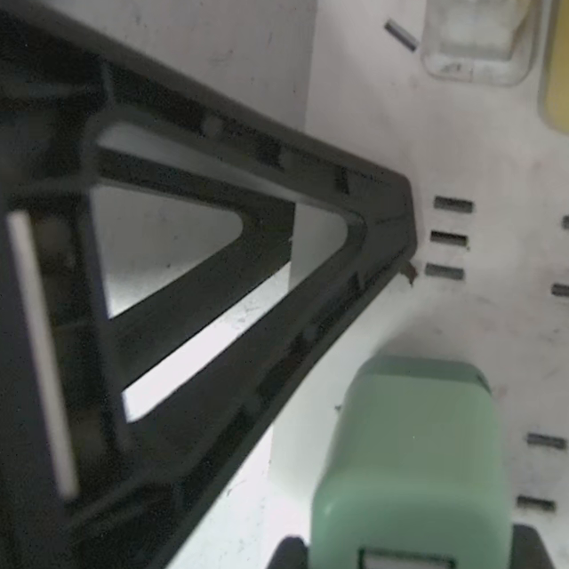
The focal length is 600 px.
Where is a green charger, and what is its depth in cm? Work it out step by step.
Location: (411, 498)
Edge pixels: (310, 538), (510, 544)
Span in pixels = √((510 - 310)² + (544 - 538)²) = 200 px
Real span ≈ 2.4 cm
Depth = focal length × real span / span in pixels = 600 × 2.4 / 200 = 7.2 cm
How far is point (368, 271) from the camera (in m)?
0.105
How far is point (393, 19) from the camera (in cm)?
11.1
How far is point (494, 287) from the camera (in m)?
0.112
